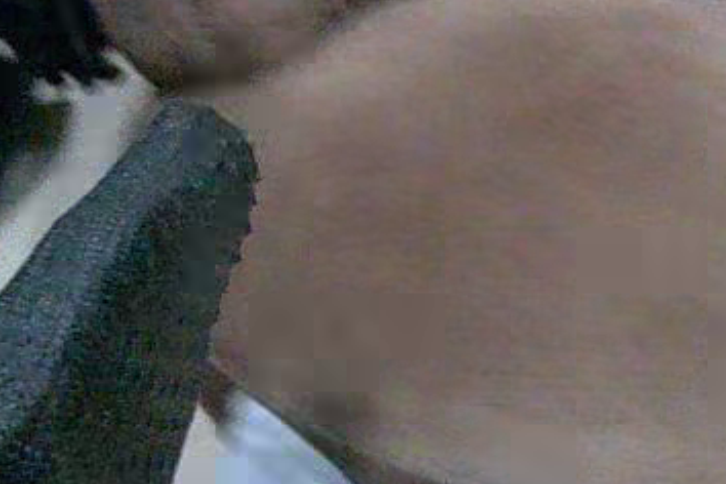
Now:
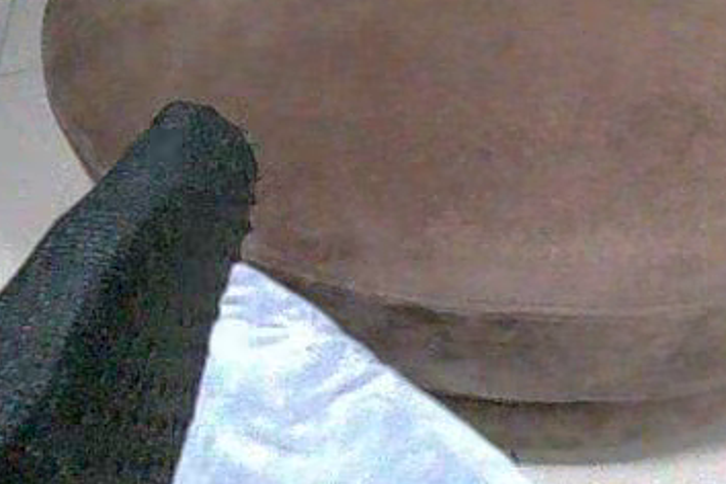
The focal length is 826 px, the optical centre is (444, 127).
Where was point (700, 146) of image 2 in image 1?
[721, 354]
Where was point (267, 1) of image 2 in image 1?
[324, 153]
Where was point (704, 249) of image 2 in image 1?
[716, 462]
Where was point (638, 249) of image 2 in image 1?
[649, 453]
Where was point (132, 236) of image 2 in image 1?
on the gripper
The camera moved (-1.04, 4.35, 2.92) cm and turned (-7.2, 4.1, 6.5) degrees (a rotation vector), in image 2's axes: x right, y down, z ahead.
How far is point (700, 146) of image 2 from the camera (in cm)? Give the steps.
Same point in image 1: (721, 354)
Lens distortion: small
With the camera's turn undone = (721, 354) rotated by (7.2, -4.1, -6.5) degrees = (668, 214)
Shift in y = 214 - 146 = 68 px
Pixels from centre = 214 - 127 = 87 px
Depth = (focal length * move down - pixels from centre * move ahead) / shift = (826 * 4.35 - 87 * 2.92) / 68 = (3593.1 - 254.04) / 68 = 3339.06 / 68 = 49.1 cm
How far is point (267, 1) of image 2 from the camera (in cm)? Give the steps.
Same point in image 1: (324, 153)
Lens distortion: small
With the camera's turn undone = (324, 153) rotated by (7.2, -4.1, -6.5) degrees = (260, 66)
Shift in y = 66 - 1 = 65 px
Pixels from centre = 66 - 127 = -61 px
Depth = (focal length * move down - pixels from centre * move ahead) / shift = (826 * 4.35 - (-61) * 2.92) / 65 = (3593.1 - (-178.12)) / 65 = 3771.22 / 65 = 58.0 cm
